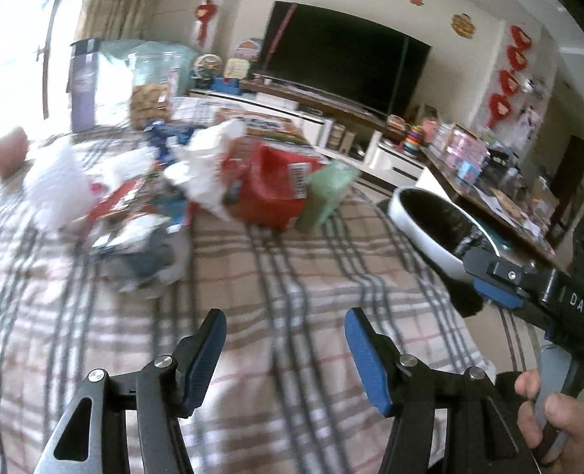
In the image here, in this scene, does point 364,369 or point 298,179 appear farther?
point 298,179

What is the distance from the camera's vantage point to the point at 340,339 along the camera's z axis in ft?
0.542

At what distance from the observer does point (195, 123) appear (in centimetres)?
43.4

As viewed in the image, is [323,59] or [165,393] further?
[323,59]

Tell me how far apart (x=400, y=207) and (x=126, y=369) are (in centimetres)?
35.1

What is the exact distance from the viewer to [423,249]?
28.5 centimetres

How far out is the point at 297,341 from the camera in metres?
0.156

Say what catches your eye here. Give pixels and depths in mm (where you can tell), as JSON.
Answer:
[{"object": "flat printed box", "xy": [265, 127], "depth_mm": 417}, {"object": "dark flask", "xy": [84, 83]}, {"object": "cluttered side table", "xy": [501, 175]}, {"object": "white plastic bag", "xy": [206, 167], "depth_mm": 196}, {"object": "plaid-covered table", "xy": [282, 295], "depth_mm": 180}, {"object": "TV", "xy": [343, 55], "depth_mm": 1414}]

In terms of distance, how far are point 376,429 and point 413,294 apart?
0.457 feet

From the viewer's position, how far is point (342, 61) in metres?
1.442

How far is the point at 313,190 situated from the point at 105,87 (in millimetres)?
2106

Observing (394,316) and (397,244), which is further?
(397,244)

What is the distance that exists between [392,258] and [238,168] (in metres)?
0.185

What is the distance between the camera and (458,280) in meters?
0.260

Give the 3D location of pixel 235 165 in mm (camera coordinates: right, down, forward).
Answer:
(-50, -65, 212)

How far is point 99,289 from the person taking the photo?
140mm

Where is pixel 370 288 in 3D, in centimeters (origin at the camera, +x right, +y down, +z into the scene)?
(7.1, 4.6, 21.1)

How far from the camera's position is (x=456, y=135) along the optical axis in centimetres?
100.5
